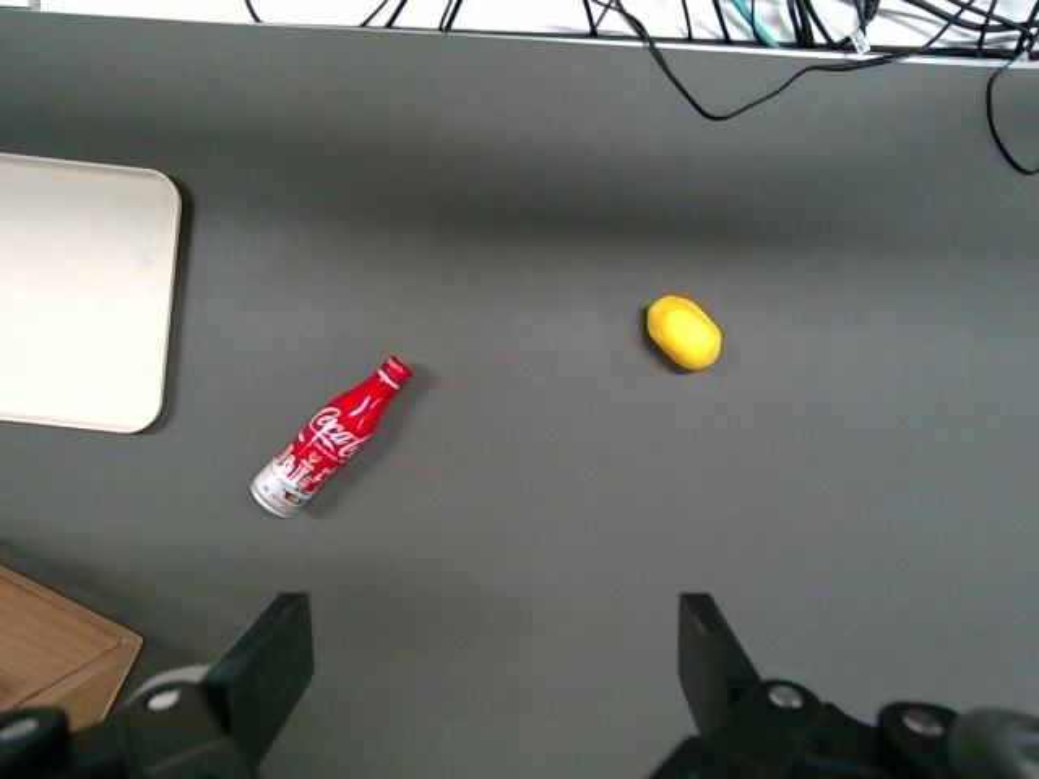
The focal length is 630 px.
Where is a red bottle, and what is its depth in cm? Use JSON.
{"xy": [330, 438], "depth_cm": 58.5}
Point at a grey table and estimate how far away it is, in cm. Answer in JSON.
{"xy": [538, 195], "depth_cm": 64.3}
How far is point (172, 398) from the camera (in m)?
0.641
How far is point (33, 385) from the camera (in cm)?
63.9
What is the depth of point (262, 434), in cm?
64.1
